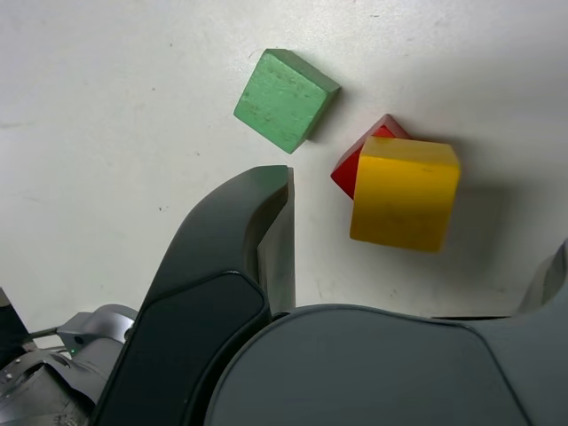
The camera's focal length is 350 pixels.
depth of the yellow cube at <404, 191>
I'd say 5.5 inches.
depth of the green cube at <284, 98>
I'd say 7.3 inches.
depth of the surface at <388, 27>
I'd say 7.4 inches.
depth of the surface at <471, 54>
I'd say 7.1 inches.
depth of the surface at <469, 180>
I'd say 8.2 inches.
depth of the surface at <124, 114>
I'd say 10.3 inches.
